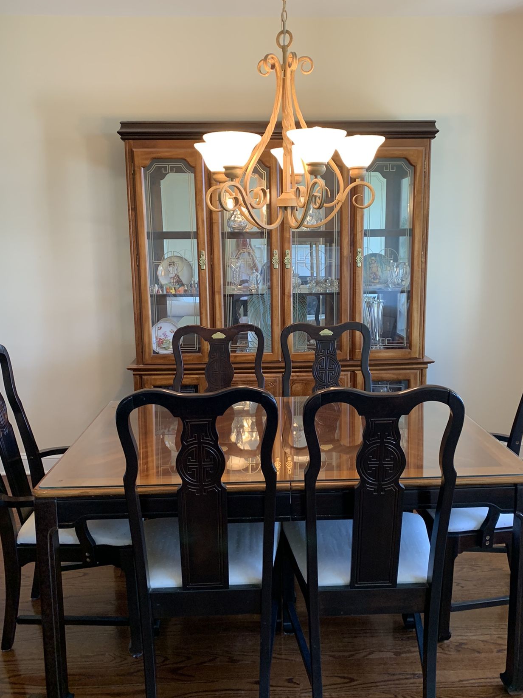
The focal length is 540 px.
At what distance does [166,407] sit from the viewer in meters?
1.33

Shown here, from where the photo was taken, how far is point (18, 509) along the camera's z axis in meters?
1.91

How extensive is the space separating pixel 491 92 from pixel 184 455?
302 centimetres

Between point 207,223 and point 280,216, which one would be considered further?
point 207,223

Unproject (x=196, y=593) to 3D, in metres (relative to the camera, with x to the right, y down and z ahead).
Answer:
(-0.18, 0.69, 1.53)

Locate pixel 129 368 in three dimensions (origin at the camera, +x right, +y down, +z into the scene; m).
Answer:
(-0.74, 0.11, 3.05)

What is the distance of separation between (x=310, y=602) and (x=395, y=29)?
10.3 feet

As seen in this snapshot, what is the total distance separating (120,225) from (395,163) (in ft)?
5.43

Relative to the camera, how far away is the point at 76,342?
3.38 meters

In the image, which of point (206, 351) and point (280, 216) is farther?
point (206, 351)

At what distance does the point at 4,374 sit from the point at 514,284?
117 inches

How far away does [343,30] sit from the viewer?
124 inches

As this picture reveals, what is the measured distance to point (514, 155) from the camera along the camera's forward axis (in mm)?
3267

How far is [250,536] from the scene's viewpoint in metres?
1.72

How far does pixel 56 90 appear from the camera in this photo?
316cm

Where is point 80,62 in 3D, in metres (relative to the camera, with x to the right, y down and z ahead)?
(-1.05, -1.66, 3.14)

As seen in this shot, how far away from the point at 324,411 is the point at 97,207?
6.30 ft

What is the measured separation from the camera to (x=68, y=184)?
323 centimetres

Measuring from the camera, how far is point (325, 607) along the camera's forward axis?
5.03 feet

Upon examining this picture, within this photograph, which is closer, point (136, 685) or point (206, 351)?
point (136, 685)

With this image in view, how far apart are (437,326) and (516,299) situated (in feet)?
1.74
